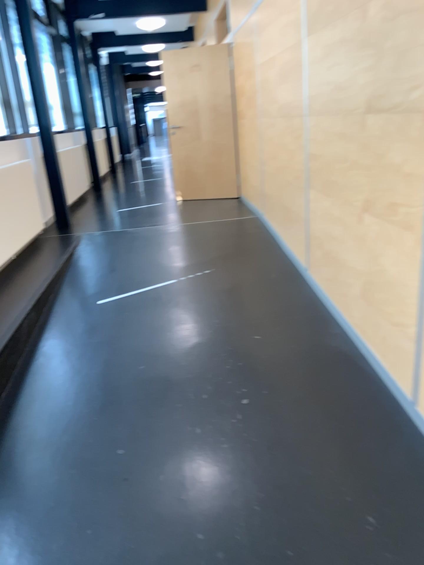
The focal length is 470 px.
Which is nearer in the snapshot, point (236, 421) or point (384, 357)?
point (236, 421)

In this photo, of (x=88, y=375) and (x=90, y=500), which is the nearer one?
(x=90, y=500)

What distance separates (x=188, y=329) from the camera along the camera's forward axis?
3.09 m

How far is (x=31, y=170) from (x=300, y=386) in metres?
3.75

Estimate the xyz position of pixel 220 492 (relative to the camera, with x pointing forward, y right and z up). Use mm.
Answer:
(1858, 39, -859)

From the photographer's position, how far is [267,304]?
10.9 feet

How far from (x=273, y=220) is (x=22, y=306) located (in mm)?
2473

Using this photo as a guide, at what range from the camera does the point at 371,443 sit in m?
2.04

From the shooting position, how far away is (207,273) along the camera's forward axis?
3.94m

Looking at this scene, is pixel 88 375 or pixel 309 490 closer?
pixel 309 490

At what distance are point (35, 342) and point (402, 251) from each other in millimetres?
2268

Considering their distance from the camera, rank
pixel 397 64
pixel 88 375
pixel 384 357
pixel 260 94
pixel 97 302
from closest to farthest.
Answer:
pixel 397 64 < pixel 384 357 < pixel 88 375 < pixel 97 302 < pixel 260 94

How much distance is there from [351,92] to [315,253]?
121cm

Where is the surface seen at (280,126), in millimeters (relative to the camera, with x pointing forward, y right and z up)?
(3994, 594, 1288)

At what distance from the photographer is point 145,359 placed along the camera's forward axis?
2783 mm

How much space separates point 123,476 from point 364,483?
982 millimetres

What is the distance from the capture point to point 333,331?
2.93 m

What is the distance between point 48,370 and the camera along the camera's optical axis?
2.73 metres

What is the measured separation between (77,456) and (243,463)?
2.44 ft

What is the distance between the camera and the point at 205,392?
2457 mm

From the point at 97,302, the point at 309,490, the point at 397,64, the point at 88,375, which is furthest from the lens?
the point at 97,302

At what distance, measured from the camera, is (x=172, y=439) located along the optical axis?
215 centimetres

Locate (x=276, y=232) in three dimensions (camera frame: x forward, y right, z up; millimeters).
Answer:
(4531, 631, 433)
